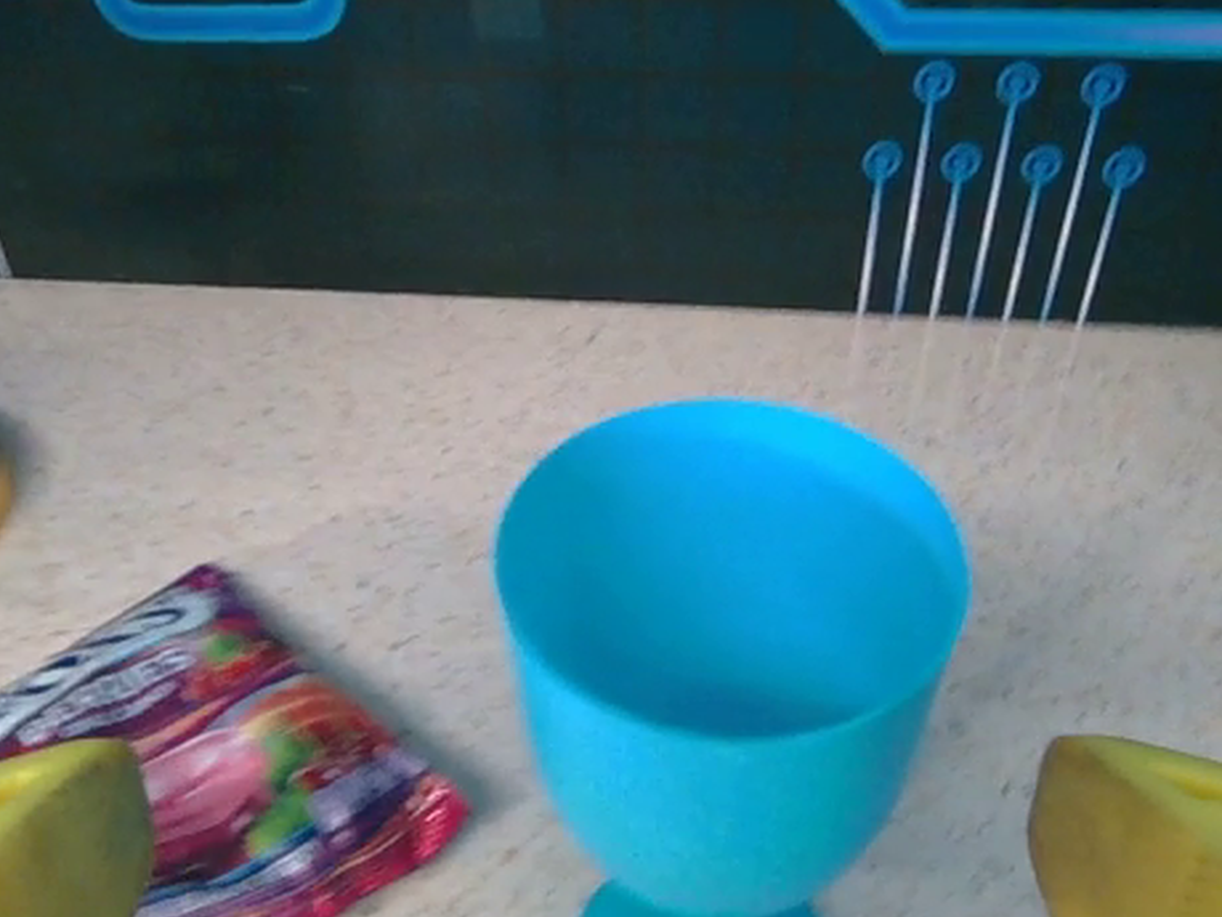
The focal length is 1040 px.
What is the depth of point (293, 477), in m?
0.46
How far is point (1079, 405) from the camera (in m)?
0.48
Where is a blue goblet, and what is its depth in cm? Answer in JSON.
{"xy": [737, 583], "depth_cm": 22.0}
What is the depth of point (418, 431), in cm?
48.4
